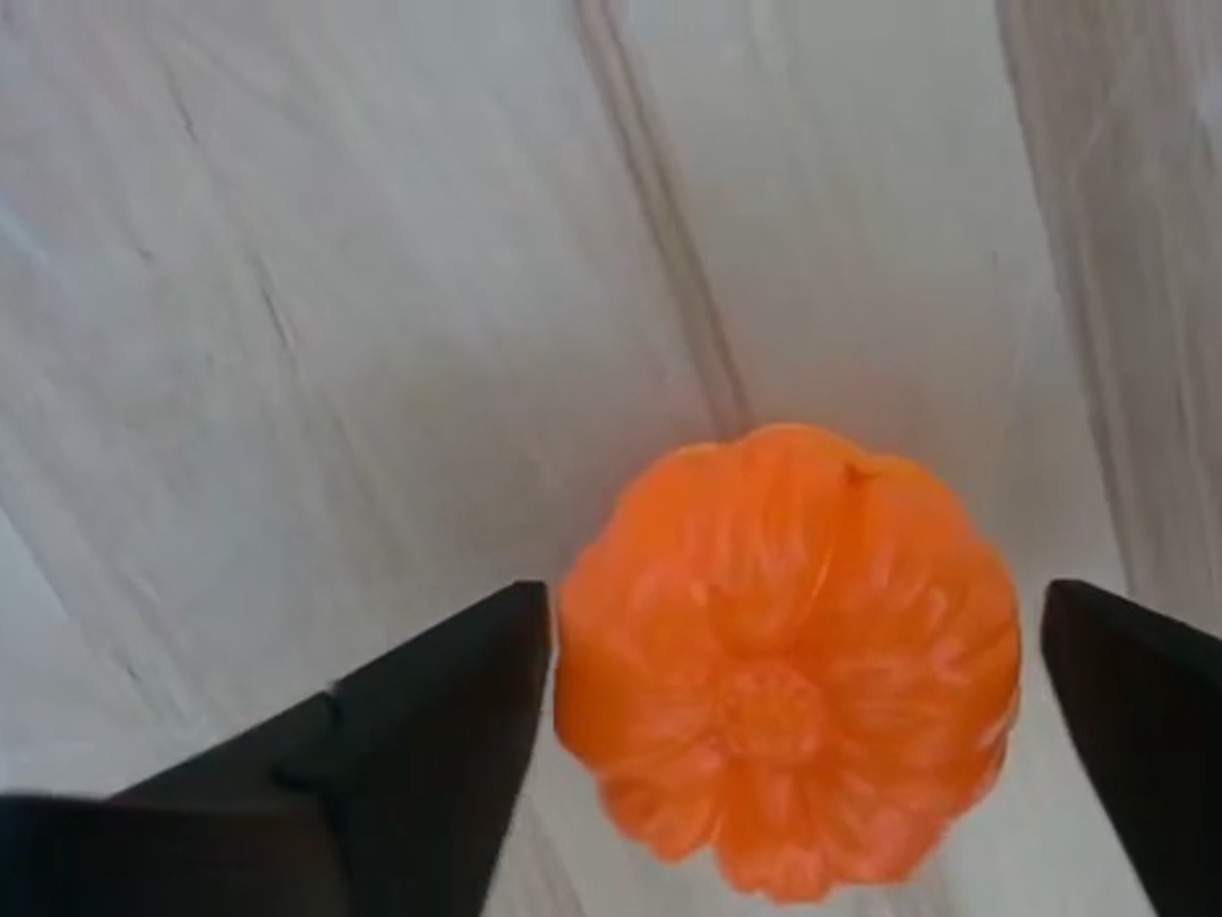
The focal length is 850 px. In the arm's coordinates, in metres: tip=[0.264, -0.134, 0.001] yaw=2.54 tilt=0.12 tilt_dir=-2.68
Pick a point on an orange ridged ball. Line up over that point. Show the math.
Orange ridged ball: at (787, 662)
Where the gripper would land: (805, 625)
Offset right in the image ≈ -0.006 m
Offset up in the image ≈ 0.009 m (as if seen from straight overhead; perspective puts the point's pixel below the landing spot)
Image right, in the arm's axes = (cos(yaw), sin(yaw)) = (cos(2.54), sin(2.54)) = (-0.824, 0.566)
Image up, in the arm's axes = (-sin(yaw), cos(yaw)) = (-0.566, -0.824)
Move = offset right × image right + offset up × image up = -0.006 × (-0.824, 0.566) + 0.009 × (-0.566, -0.824) = (0.000, -0.011) m
Target = tip + move = (0.264, -0.134) + (0.000, -0.011) = (0.264, -0.145) m
Distance to move = √(0.000² + (-0.011)²) = 0.011 m
Lined up before the move (within 0.02 m)? 0.011 < 0.02, so yes
